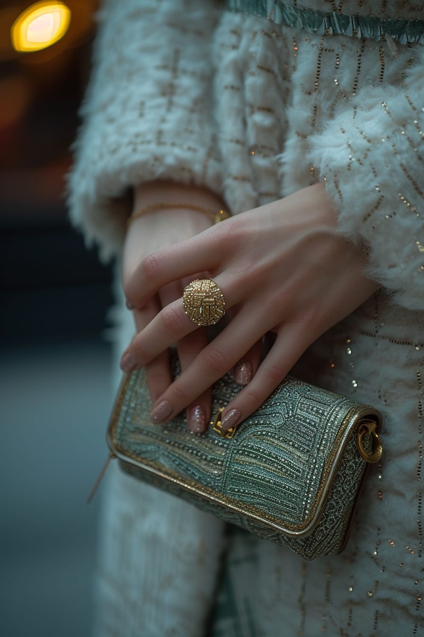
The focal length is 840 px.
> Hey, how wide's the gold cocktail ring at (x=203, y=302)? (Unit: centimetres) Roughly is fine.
Approximately 3 centimetres.
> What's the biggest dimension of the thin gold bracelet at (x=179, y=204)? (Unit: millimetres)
Approximately 70 millimetres.
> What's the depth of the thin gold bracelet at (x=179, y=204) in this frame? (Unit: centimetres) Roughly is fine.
Approximately 60 centimetres.
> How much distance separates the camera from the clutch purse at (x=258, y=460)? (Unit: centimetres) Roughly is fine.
Approximately 50 centimetres.
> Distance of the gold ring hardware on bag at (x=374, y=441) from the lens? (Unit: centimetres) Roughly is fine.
Approximately 50 centimetres.
